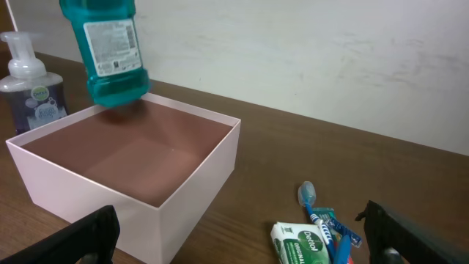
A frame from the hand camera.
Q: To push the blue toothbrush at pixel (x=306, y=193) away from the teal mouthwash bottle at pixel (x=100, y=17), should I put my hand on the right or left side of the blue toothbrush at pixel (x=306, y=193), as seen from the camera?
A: Left.
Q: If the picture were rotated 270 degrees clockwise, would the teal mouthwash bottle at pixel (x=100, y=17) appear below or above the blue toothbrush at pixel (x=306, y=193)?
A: Below.
